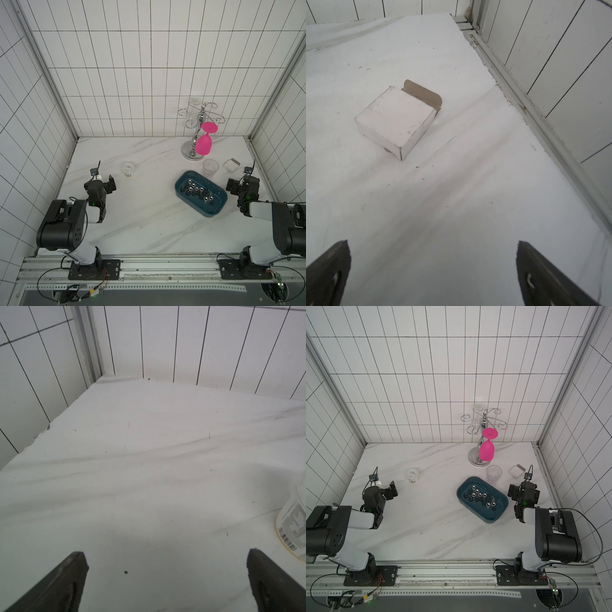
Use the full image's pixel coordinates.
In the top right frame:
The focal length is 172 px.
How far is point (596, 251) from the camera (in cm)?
14.6
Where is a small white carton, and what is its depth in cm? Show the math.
Pixel: (397, 121)
Endpoints: (377, 98), (423, 132)
Span in the image = √((423 − 377)² + (132 − 98)²) = 57 px
Real span ≈ 6.2 cm
Distance from the camera = focal length × real span / span in the image = 172 × 6.2 / 57 = 18.7 cm
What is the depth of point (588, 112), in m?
0.231
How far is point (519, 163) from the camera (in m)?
0.185
